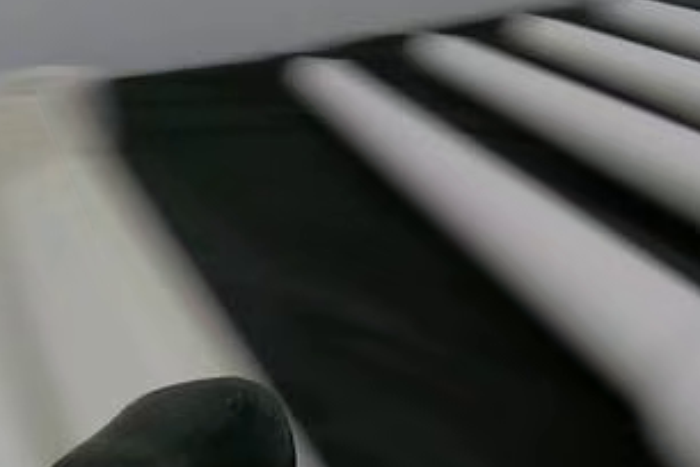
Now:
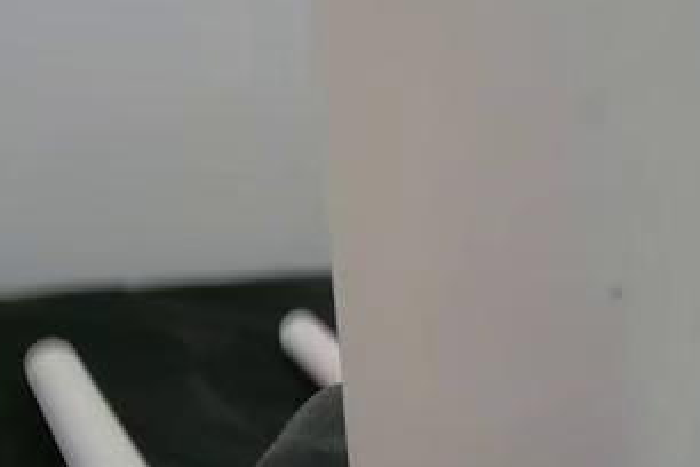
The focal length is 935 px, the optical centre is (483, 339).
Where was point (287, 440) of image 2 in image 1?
on the gripper
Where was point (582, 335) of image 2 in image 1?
out of view
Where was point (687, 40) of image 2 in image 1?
out of view
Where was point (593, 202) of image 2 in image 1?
out of view
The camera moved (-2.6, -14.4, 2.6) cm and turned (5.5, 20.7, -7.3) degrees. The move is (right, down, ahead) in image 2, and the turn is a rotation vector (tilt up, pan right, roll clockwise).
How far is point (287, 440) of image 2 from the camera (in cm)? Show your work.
Same point in image 1: it moves with the camera, so can't triangulate
Depth ≈ 7.6 cm
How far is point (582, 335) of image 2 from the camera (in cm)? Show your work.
Same point in image 1: out of view, so can't triangulate
Depth ≈ 5.3 cm
